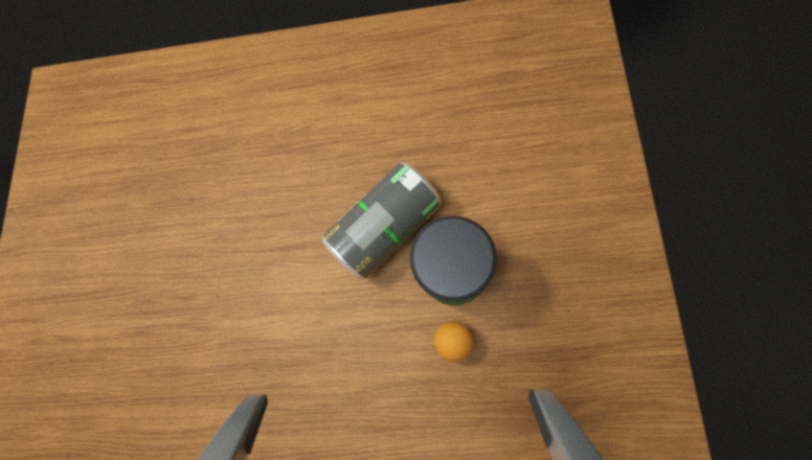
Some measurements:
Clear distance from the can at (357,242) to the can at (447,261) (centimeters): 2.1 centimeters
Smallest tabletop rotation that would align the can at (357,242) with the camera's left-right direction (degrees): 44 degrees
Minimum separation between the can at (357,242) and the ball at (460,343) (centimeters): 9.0 centimeters
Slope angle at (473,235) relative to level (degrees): 0 degrees
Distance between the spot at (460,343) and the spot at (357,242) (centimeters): 14.1 centimeters
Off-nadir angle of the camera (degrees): 15 degrees
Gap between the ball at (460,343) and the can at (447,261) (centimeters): 1.6 centimeters
